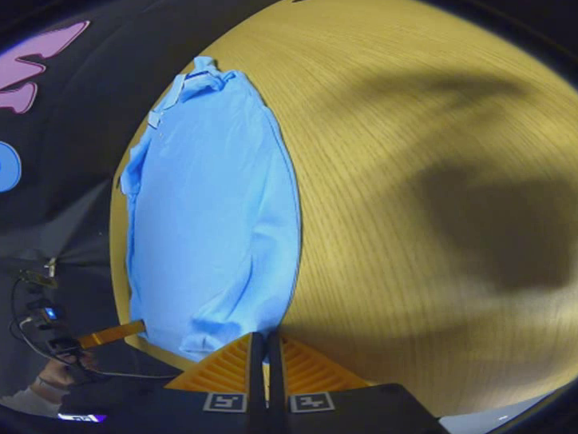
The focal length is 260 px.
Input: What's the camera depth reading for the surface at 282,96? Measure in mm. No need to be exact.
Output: 192 mm.
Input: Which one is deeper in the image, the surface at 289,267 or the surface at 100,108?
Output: The surface at 100,108.
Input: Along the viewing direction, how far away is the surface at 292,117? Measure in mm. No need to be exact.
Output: 181 mm.
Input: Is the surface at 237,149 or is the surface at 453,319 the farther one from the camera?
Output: The surface at 237,149.
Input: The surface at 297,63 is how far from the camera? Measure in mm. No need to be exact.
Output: 186 mm.
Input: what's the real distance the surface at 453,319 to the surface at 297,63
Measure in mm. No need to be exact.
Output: 235 mm.
